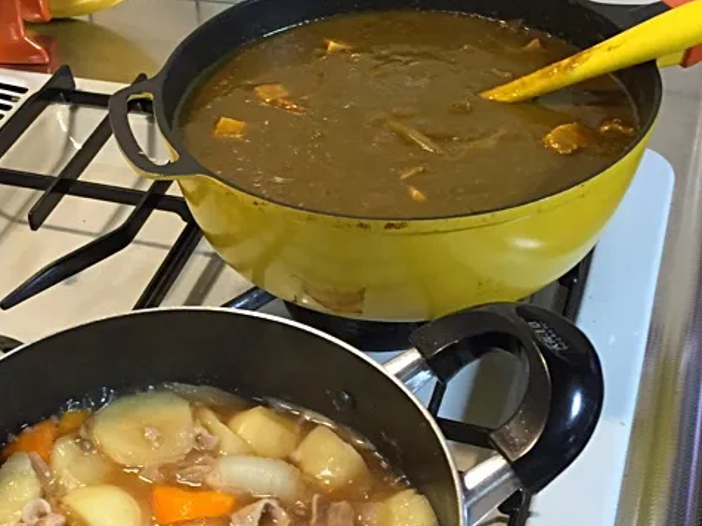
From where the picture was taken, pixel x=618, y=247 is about 38.7in away.
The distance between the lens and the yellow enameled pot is 33.9in.
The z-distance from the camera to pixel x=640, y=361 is 36.2in.
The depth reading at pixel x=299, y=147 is 37.5in.
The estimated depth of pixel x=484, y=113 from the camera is 37.9in.
